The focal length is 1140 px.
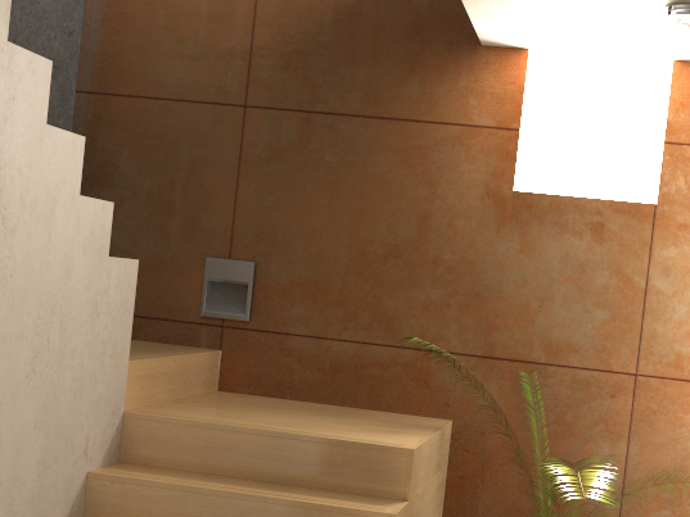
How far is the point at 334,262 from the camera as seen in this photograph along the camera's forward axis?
195 inches

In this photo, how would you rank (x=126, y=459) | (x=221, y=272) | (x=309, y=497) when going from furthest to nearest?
1. (x=221, y=272)
2. (x=126, y=459)
3. (x=309, y=497)

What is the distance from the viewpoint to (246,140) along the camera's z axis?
5069mm

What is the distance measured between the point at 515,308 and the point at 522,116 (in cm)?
82

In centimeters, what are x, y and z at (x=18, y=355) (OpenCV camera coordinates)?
(-93, 28, 332)

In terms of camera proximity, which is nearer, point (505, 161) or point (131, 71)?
point (505, 161)

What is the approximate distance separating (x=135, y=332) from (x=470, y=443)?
62.0 inches

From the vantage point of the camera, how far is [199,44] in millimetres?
5135

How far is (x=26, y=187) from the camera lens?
3.28m

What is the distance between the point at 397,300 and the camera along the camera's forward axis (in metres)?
4.89

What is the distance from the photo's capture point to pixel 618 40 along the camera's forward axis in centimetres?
446

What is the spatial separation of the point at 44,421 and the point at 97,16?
7.73 ft

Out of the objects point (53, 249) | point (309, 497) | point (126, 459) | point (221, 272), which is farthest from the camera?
point (221, 272)

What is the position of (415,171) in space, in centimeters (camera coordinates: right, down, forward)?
(30, -37, 490)

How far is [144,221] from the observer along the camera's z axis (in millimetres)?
5160

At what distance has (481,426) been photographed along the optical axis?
4.79 meters

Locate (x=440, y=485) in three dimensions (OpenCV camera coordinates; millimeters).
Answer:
(390, 935, 4628)

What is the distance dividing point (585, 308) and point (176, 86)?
2040 mm

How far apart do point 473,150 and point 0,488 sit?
8.03 ft

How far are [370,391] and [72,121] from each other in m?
1.81

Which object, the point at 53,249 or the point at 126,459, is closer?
the point at 53,249

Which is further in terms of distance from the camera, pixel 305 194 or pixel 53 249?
pixel 305 194

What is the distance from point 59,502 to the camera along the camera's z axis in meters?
3.65
